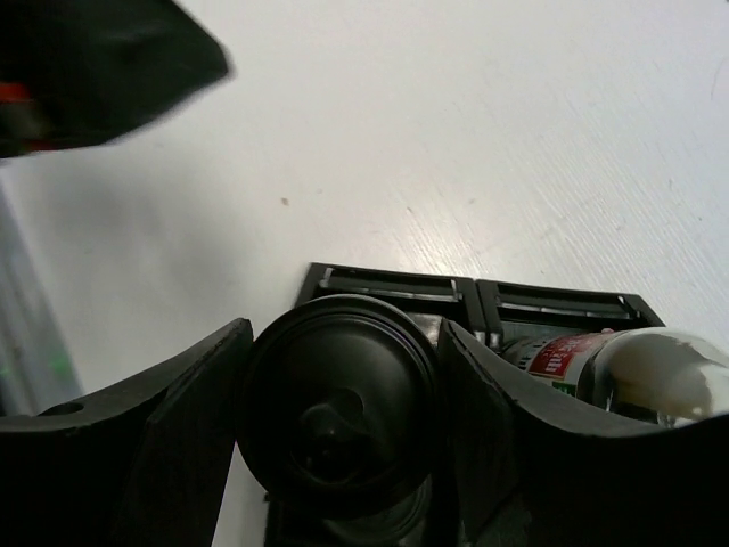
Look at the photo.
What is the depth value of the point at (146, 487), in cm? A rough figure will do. ~8 cm.
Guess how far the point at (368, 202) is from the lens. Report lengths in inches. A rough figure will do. ~14 in.
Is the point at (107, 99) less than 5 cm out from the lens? Nope.
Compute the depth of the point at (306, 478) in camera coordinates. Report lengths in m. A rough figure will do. ~0.12 m.
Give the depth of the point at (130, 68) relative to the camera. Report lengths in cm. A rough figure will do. ~13 cm.
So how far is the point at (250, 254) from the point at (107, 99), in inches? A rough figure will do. ~9 in.
